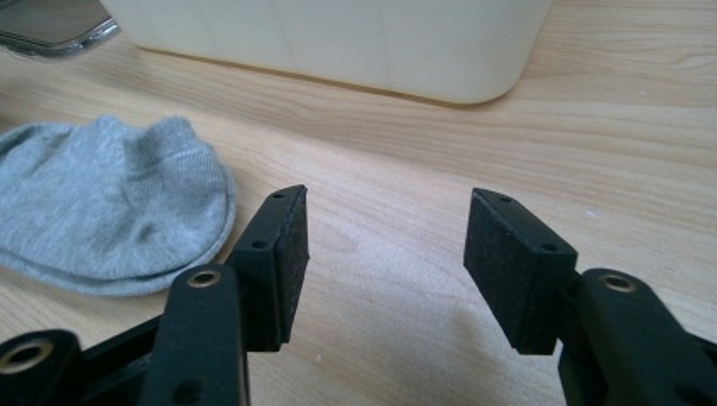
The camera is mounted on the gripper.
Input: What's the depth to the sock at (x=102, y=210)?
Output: About 152 mm from the camera.
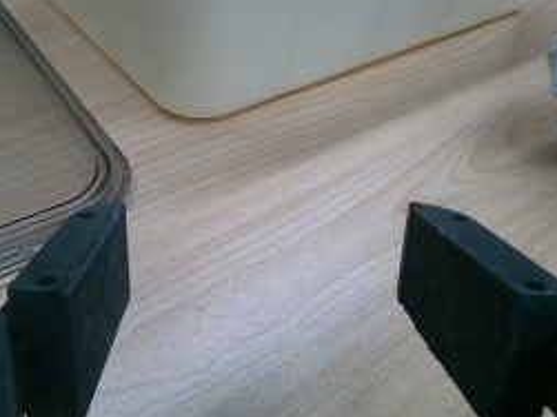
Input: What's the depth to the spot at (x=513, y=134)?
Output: About 237 mm from the camera.
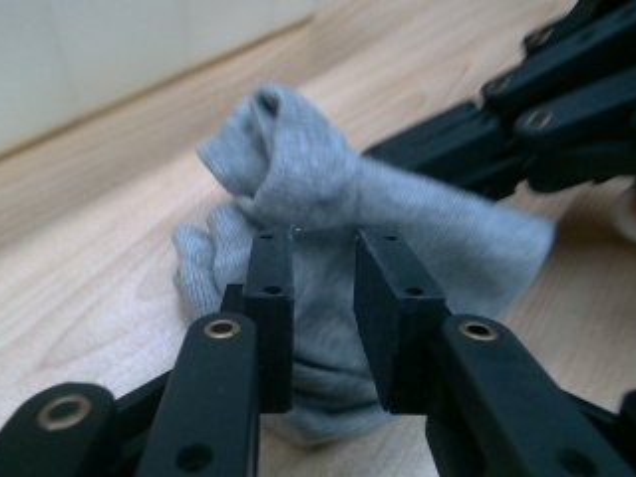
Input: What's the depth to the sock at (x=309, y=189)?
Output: About 91 mm from the camera.
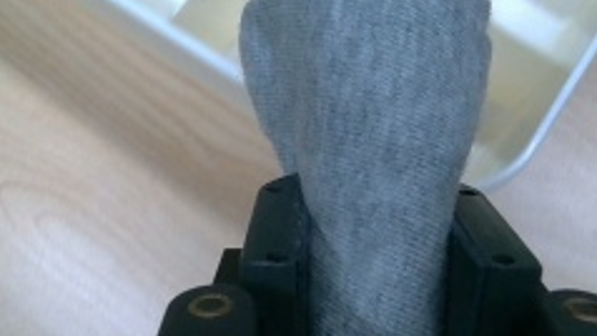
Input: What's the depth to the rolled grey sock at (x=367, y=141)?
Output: About 77 mm from the camera.
